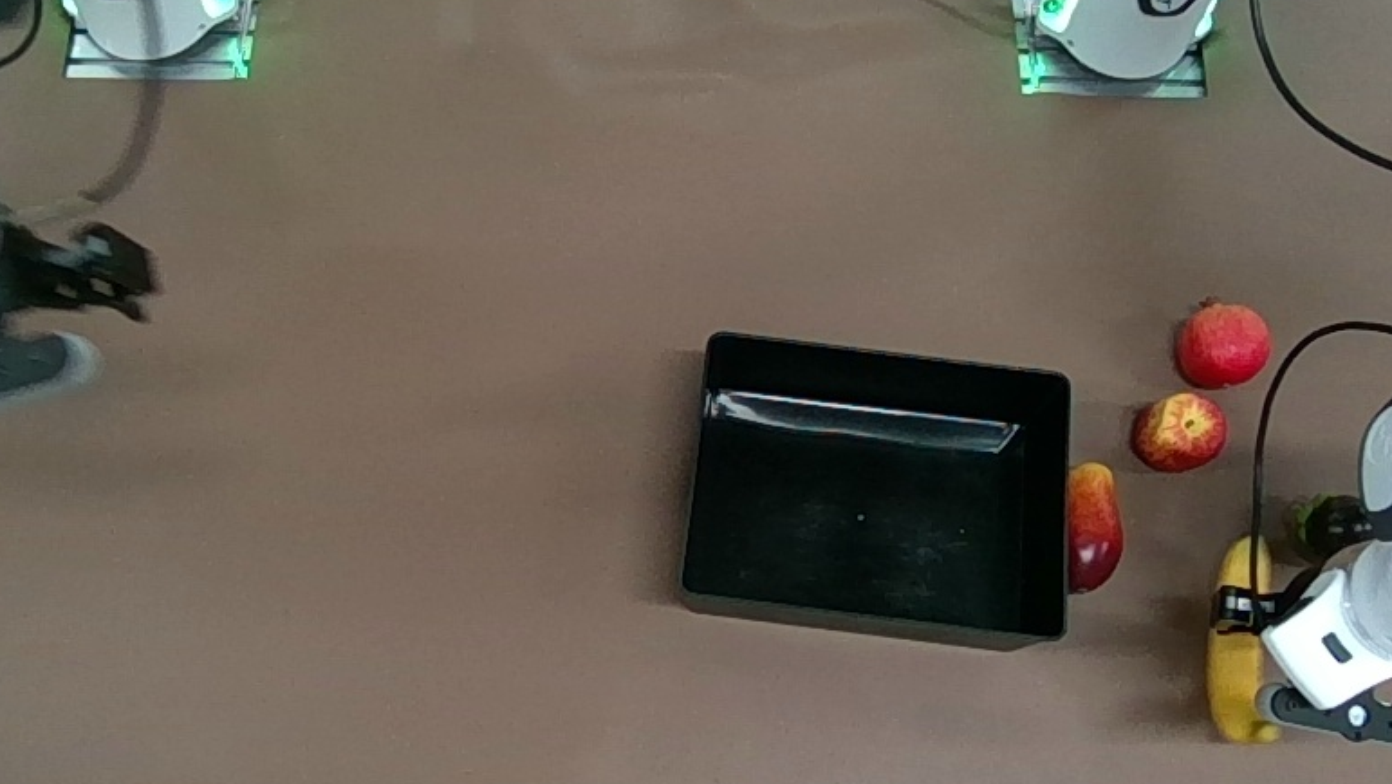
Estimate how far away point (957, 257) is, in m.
1.190
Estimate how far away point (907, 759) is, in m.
1.029
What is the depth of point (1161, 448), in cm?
109.3
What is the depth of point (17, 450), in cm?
112.1
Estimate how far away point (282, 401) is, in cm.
113.8
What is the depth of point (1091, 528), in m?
1.037
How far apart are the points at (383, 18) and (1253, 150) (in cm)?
93.4
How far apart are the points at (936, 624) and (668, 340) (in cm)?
37.1
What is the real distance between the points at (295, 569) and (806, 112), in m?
0.699
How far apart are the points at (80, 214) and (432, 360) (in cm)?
40.7
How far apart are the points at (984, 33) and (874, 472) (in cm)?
53.0
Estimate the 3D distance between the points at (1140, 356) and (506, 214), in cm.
64.7
